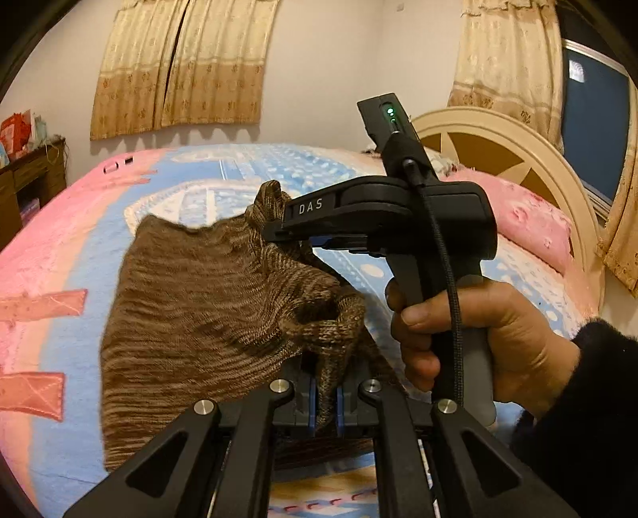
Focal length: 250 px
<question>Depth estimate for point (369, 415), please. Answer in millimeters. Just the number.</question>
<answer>68</answer>
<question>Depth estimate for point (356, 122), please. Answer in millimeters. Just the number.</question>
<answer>2059</answer>
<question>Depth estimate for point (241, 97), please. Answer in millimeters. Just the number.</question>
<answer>1512</answer>
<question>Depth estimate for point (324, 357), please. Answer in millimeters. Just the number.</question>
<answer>87</answer>
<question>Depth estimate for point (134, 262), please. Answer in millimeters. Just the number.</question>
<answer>166</answer>
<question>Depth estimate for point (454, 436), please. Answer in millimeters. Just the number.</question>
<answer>50</answer>
